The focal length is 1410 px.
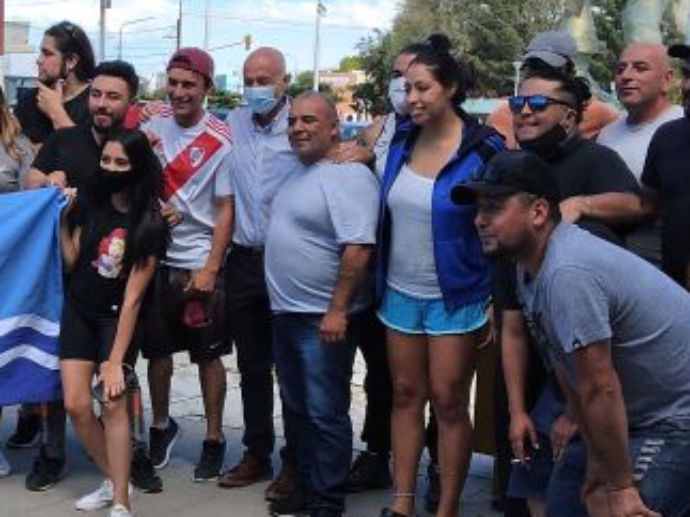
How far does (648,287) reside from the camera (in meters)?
3.96

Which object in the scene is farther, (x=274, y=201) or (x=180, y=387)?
(x=180, y=387)

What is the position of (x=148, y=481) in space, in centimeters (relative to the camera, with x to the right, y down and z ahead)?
(-91, 103, 648)

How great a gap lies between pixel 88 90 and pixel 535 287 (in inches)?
119

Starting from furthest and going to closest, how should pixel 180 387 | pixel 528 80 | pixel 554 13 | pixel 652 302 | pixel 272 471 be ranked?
pixel 554 13, pixel 180 387, pixel 272 471, pixel 528 80, pixel 652 302

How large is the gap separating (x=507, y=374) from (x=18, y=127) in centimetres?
285

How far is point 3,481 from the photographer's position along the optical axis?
6498 mm

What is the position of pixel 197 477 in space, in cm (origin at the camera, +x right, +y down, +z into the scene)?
(-70, 105, 672)

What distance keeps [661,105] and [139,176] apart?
2.11 m

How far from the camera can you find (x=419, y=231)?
5.71 metres

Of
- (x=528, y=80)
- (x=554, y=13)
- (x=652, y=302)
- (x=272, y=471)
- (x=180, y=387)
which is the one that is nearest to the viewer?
(x=652, y=302)

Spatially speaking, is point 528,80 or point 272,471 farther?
point 272,471

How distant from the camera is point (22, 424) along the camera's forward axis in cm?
727

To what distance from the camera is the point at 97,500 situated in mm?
6006

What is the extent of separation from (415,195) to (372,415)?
1557mm

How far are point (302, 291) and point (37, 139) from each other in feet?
6.95

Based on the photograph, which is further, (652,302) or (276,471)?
(276,471)

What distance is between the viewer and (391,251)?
19.0ft

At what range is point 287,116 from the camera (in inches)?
248

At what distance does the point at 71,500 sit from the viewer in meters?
6.22

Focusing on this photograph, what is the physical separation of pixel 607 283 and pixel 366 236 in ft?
6.57

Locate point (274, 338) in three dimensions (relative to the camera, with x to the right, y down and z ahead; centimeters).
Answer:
(-31, 34, 610)

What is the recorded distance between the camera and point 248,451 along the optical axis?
6701mm
